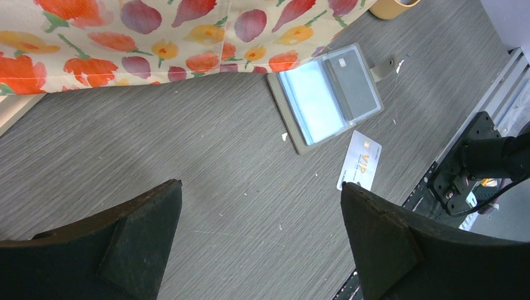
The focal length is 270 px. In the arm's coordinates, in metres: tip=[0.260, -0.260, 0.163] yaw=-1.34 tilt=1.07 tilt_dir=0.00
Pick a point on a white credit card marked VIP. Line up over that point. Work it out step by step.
White credit card marked VIP: at (359, 167)
Going straight down, the gripper lands at: (209, 188)
Error right in the picture ≈ 0.200 m
Error up in the picture ≈ 0.029 m
Picture right, in the arm's axes = (cos(yaw), sin(yaw)) = (cos(-1.34), sin(-1.34)) = (0.229, -0.973)
Picture up, in the arm's axes = (-sin(yaw), cos(yaw)) = (0.973, 0.229)
Move = error right × picture right + error up × picture up = 0.200 × (0.229, -0.973) + 0.029 × (0.973, 0.229) = (0.074, -0.188) m
New position = tip + move = (0.260, -0.260) + (0.074, -0.188) = (0.334, -0.448) m
Length of the move = √(0.074² + (-0.188)²) = 0.202 m
Lined up before moving (within 0.02 m)? 0.202 ≥ 0.02, so no
